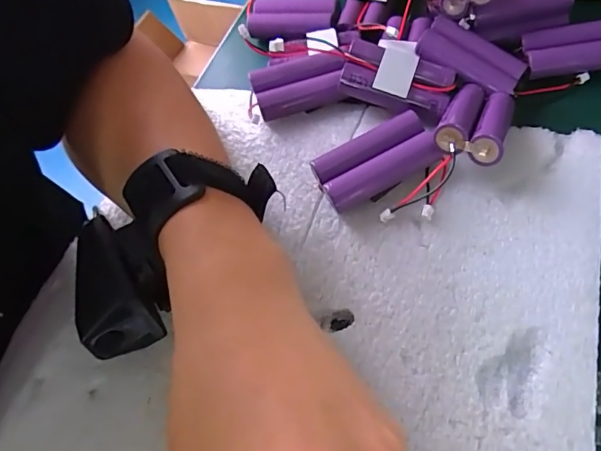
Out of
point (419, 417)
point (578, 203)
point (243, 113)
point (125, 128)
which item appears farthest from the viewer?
point (243, 113)

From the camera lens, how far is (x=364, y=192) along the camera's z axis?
9.82 inches

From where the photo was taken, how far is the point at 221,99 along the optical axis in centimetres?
33.5

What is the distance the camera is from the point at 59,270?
0.281 metres

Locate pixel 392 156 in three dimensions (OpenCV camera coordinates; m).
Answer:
(0.051, -0.038, 0.247)

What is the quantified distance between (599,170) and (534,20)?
0.409 ft

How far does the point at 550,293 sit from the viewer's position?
20.4 centimetres

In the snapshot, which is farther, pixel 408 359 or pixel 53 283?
pixel 53 283

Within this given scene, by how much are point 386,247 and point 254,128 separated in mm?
120

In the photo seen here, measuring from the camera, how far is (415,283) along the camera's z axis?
225 mm

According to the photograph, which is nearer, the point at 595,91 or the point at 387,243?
the point at 387,243

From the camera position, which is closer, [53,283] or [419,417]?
[419,417]

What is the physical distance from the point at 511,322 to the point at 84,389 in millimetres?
197

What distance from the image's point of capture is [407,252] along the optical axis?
0.233 meters

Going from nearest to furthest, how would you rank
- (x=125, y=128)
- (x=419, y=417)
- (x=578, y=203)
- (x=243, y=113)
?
(x=419, y=417) < (x=578, y=203) < (x=125, y=128) < (x=243, y=113)

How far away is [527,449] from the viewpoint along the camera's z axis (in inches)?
7.05

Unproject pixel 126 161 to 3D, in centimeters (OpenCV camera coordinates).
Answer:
(-8.9, -3.4, 25.5)

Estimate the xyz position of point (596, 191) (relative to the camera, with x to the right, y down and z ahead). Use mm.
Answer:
(153, -17, 220)

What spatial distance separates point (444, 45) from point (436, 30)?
0.012 m

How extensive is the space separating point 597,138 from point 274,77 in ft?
0.642

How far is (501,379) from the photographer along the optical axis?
0.197m

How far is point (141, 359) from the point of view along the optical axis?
23.4 cm

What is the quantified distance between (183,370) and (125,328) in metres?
0.057
